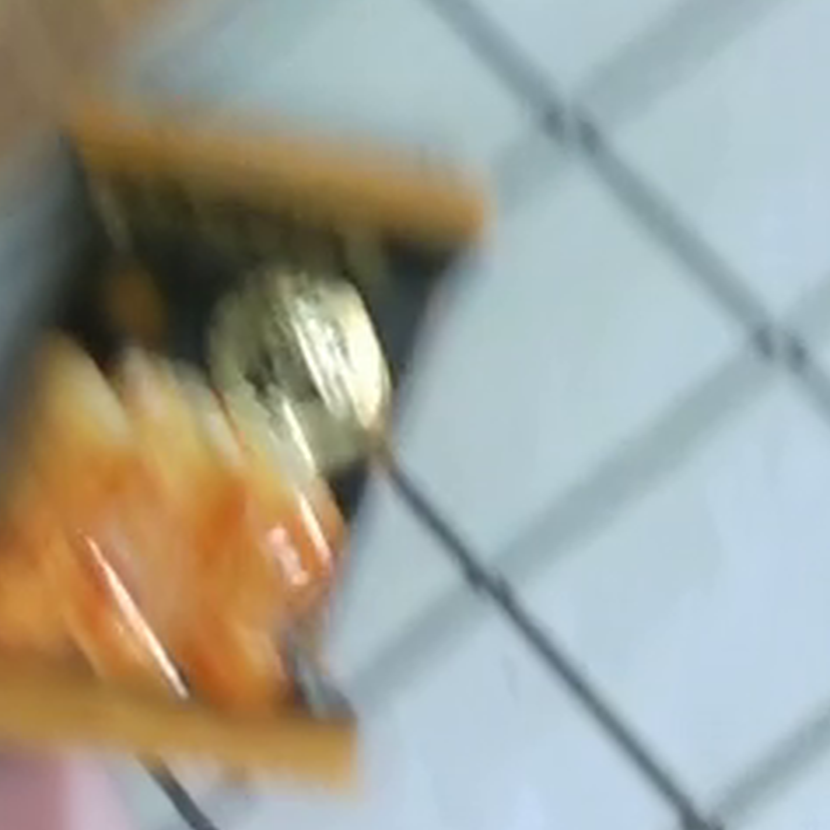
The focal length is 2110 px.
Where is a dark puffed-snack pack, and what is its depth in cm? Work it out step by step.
Pixel: (155, 548)
Edge pixels: (111, 747), (257, 134)
Size in pixels = sqrt((257 - 111)^2 + (747 - 134)^2) = 630 px
Real size ≈ 8.3 cm
Distance = focal length * real size / size in pixels = 2110 * 8.3 / 630 = 27.8 cm
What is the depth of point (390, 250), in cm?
27.3
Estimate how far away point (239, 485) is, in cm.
26.0
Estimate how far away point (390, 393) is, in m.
0.267
